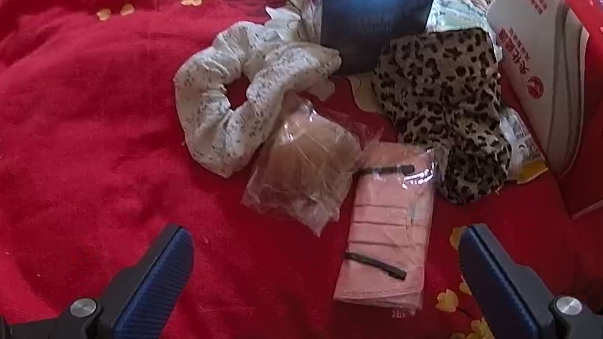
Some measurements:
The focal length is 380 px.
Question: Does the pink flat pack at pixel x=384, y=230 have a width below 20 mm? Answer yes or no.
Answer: No.

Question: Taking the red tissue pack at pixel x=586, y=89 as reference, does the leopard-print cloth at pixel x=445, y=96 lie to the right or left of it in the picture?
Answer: Left.

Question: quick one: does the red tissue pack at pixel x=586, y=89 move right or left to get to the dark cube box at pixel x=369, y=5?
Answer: Left.

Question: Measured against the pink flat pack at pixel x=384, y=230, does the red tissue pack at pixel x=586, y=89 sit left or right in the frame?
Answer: Right.

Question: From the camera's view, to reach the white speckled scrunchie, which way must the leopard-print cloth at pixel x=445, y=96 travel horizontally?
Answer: Left.

